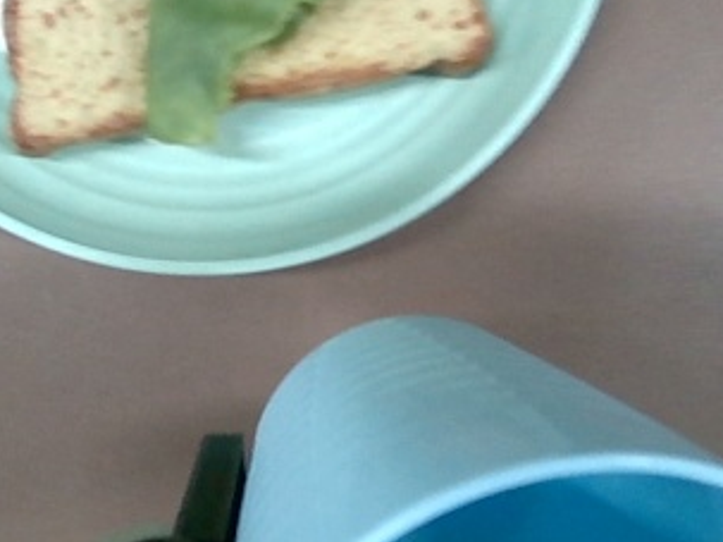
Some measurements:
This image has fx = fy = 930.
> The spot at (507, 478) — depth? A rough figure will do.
4in.
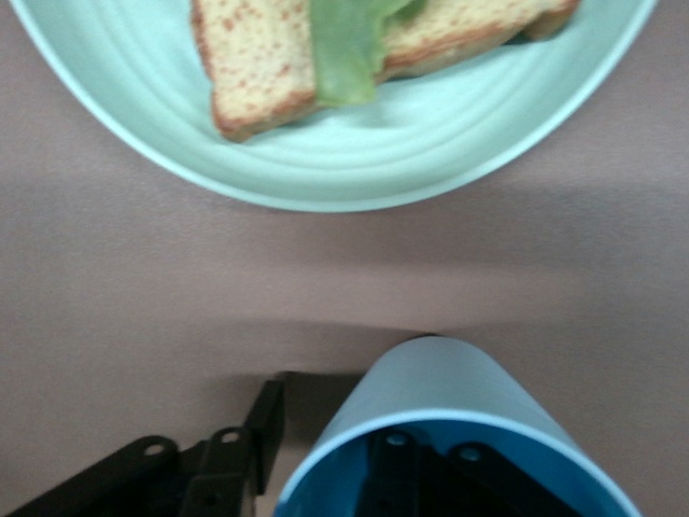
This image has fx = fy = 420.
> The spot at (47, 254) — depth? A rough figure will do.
6in.
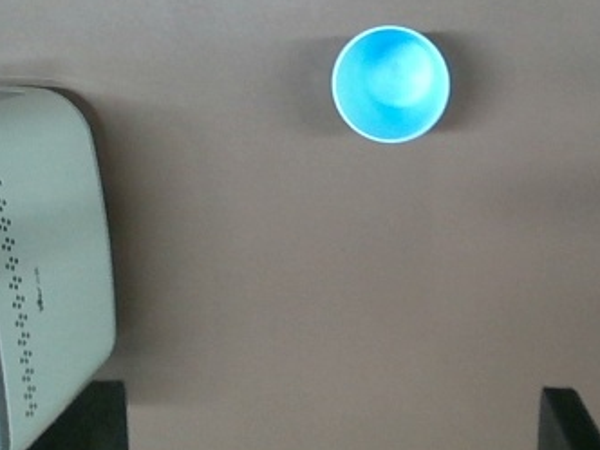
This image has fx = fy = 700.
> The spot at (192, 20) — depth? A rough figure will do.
22in.
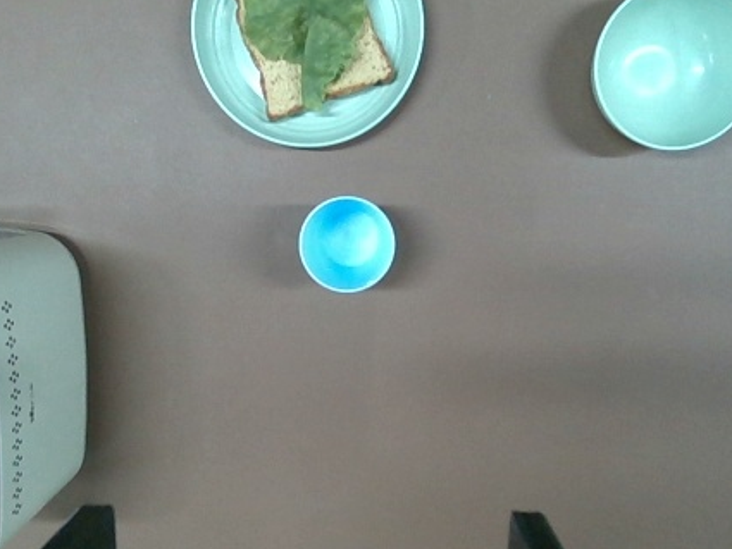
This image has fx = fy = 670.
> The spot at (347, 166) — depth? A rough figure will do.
24in.
